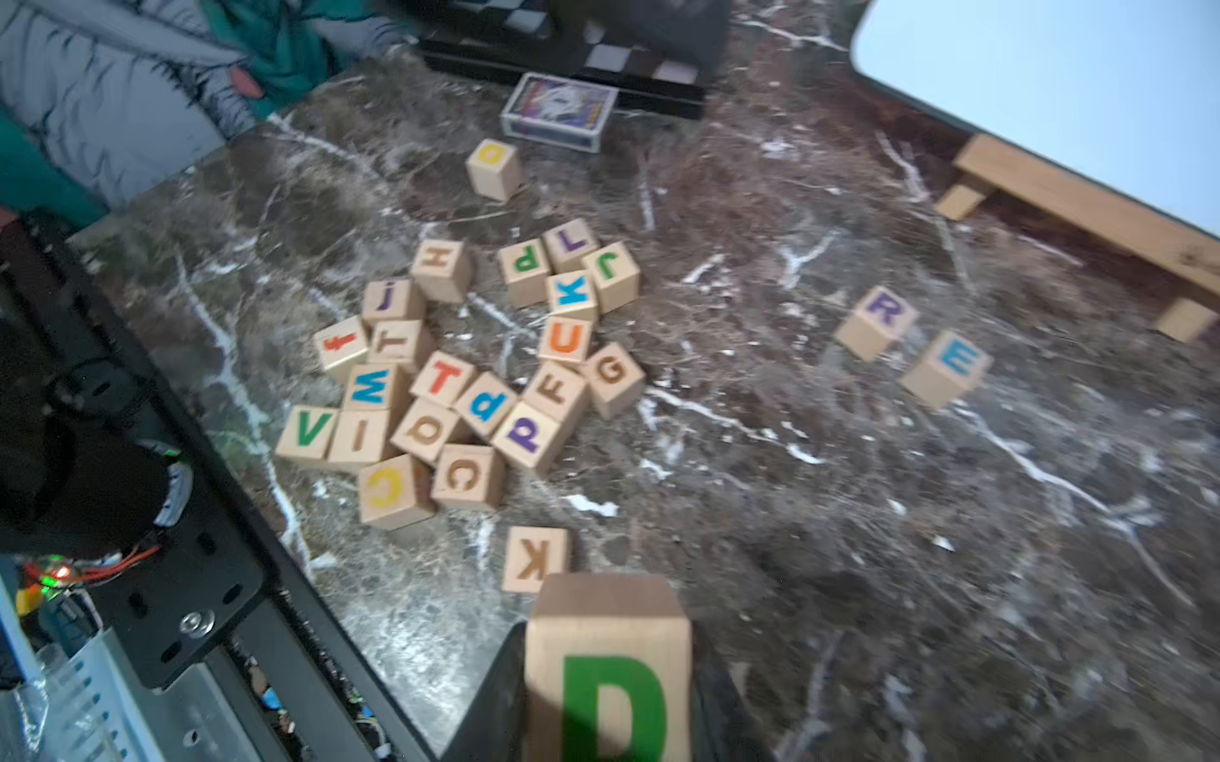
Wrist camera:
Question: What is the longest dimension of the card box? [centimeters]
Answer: 9.5 cm

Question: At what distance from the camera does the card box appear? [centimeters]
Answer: 37.9 cm

